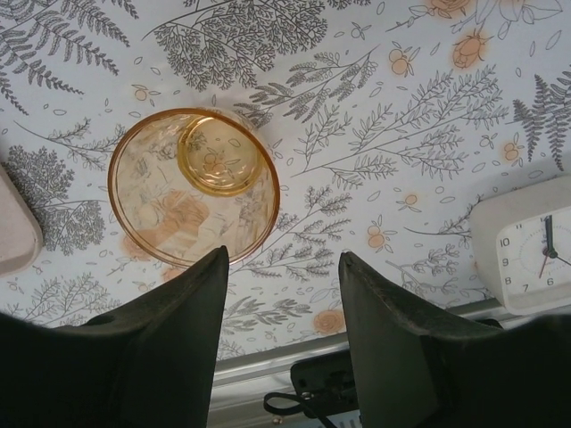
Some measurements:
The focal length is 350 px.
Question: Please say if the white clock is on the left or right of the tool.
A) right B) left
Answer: A

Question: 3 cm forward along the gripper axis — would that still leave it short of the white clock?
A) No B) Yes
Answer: B

